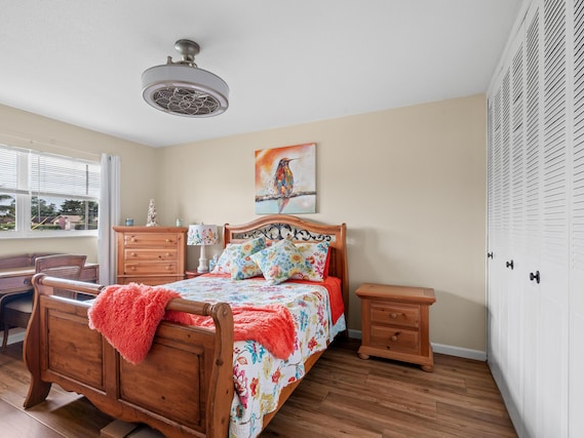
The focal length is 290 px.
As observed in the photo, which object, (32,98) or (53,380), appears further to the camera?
(32,98)

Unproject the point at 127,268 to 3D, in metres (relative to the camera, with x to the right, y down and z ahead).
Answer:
(-2.09, 0.63, 3.64)

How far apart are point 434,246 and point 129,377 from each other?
2.72 m

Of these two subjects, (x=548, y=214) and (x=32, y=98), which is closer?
(x=548, y=214)

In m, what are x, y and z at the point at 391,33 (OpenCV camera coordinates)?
(0.63, -1.19, 1.91)

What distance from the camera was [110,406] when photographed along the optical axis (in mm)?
1607

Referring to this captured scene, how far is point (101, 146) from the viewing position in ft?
12.2

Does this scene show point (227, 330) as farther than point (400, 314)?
No

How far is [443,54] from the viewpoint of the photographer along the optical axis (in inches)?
85.8

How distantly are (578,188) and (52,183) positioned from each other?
4425mm

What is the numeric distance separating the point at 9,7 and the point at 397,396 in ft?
11.3

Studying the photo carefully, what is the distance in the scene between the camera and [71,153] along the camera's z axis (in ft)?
11.2

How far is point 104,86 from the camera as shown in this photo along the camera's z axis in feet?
8.19

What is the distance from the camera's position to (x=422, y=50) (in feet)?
6.93

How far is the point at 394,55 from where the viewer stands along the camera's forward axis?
2164 mm

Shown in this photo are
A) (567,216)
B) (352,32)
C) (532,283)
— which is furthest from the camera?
(352,32)

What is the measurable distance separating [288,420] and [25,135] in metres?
3.73

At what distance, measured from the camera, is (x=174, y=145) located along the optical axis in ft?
14.4

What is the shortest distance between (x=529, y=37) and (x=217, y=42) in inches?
71.0

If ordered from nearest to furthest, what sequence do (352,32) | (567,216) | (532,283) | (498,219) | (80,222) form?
(567,216) → (532,283) → (352,32) → (498,219) → (80,222)

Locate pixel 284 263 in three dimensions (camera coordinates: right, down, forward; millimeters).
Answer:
(-77, 429, 2861)

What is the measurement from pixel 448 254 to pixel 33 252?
4.29m

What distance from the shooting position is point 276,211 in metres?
3.60
